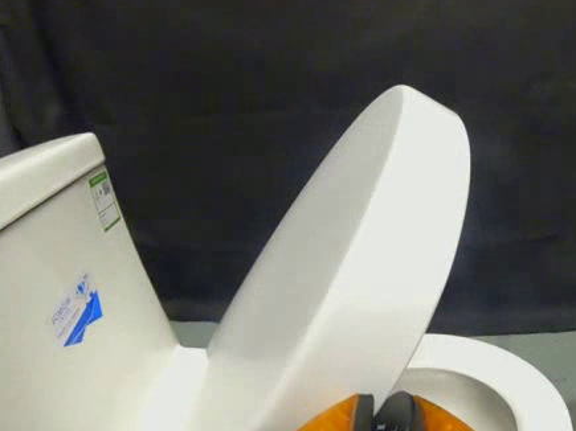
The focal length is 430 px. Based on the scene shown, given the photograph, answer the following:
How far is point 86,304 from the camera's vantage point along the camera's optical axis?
451 millimetres

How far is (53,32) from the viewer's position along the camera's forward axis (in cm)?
100.0

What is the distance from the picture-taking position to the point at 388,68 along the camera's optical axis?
0.900m

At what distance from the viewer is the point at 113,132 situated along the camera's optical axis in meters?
1.125

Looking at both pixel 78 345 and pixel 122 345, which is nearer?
pixel 78 345

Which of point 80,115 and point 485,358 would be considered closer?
point 485,358

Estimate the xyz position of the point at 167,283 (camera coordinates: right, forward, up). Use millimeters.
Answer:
(-409, 1369, -254)

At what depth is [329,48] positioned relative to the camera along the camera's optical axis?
0.904 metres

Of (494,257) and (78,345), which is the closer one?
(78,345)

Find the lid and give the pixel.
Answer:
(344, 287)

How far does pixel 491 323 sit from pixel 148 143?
1170 millimetres

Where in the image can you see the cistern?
(13, 302)

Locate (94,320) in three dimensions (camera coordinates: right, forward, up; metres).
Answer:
(-0.239, 0.459, -0.140)

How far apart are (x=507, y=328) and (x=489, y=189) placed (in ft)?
1.762

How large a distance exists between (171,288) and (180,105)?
689mm

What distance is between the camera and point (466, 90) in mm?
887

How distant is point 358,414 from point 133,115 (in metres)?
1.130

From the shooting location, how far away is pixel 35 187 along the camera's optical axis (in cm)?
38.4

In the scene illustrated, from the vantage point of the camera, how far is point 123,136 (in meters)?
1.124
